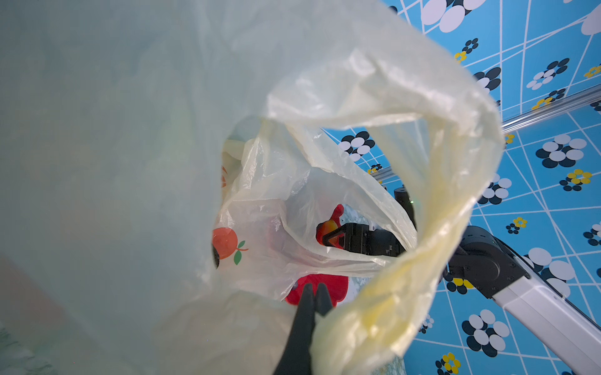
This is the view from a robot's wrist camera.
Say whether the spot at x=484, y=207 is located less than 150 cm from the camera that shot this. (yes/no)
Yes
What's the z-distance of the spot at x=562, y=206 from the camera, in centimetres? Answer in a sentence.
The camera sees the spot at x=562, y=206 at a depth of 62.3 cm.
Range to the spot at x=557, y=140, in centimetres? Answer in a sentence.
Seen from the camera, the spot at x=557, y=140 lies at a depth of 68.4 cm.
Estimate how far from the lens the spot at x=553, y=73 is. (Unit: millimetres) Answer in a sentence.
Looking through the camera, the spot at x=553, y=73 is about 622 mm away.
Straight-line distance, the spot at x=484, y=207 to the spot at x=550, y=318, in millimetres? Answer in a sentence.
The real-world distance between the spot at x=484, y=207 and the spot at x=550, y=318 is approximately 599 mm.
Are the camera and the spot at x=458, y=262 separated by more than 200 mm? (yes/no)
Yes
